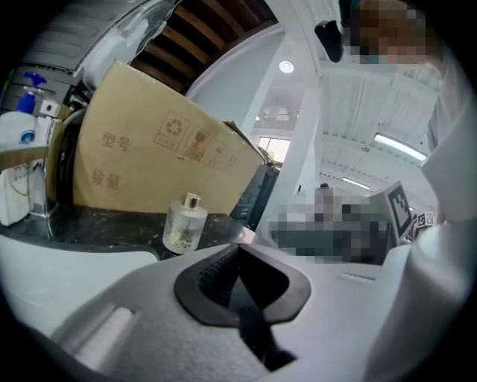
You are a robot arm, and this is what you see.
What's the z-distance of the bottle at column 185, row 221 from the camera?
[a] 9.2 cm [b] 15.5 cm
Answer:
[b] 15.5 cm
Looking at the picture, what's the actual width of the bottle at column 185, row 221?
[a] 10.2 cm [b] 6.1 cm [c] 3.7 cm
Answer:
[b] 6.1 cm
